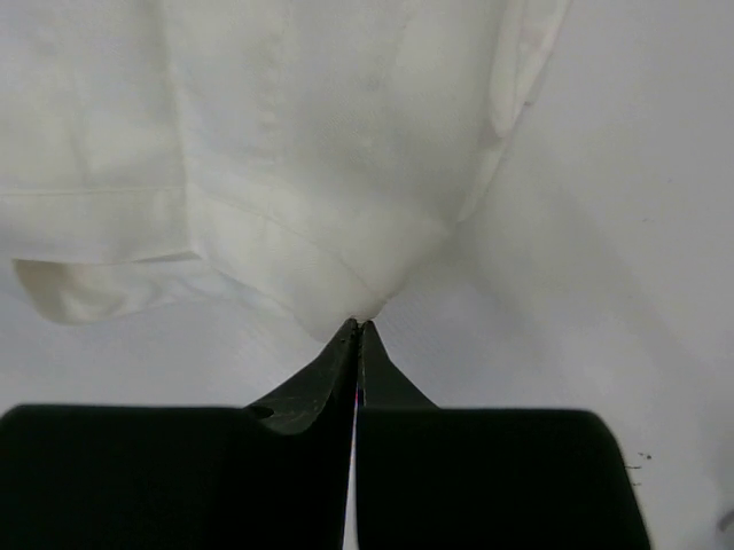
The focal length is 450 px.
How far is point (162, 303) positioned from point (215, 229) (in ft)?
0.155

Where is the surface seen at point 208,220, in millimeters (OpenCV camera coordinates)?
(-80, -24, 212)

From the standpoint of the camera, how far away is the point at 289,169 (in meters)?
0.196

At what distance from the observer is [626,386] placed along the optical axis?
26.3 centimetres

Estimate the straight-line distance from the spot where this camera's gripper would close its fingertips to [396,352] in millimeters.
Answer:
99

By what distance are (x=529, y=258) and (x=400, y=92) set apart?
0.106 m

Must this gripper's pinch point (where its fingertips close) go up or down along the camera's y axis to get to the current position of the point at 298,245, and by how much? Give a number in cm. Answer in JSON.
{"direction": "up", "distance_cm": 3.1}

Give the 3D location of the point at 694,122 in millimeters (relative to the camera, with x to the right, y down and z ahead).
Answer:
(153, -72, 214)

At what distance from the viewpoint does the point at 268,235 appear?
20.5 cm

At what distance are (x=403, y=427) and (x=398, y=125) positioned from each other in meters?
0.174

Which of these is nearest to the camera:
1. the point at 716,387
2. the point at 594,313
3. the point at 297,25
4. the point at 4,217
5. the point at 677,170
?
the point at 297,25

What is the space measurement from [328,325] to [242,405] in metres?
0.090

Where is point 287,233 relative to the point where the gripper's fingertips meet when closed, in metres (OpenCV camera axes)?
(-0.034, -0.036, 0.053)

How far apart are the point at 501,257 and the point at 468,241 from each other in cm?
2.0

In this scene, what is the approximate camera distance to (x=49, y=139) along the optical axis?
0.633 ft

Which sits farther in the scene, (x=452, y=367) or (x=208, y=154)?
(x=452, y=367)

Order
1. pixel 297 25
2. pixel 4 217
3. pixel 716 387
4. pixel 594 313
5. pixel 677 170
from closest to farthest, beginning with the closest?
pixel 297 25
pixel 4 217
pixel 677 170
pixel 594 313
pixel 716 387

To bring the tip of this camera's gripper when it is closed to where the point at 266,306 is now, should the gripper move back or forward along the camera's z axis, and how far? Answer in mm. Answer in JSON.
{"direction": "forward", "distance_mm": 71}

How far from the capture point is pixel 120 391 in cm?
23.9

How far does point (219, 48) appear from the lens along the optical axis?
0.595 ft

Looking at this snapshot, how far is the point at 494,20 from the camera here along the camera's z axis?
0.187m

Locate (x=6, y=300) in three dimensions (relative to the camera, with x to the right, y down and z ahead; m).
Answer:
(-0.182, 0.014, 0.218)

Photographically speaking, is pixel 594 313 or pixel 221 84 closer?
pixel 221 84

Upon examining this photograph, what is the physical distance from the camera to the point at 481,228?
224 millimetres

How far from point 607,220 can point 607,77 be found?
6.8 cm

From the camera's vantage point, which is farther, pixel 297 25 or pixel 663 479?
pixel 663 479

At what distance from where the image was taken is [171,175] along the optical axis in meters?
0.207
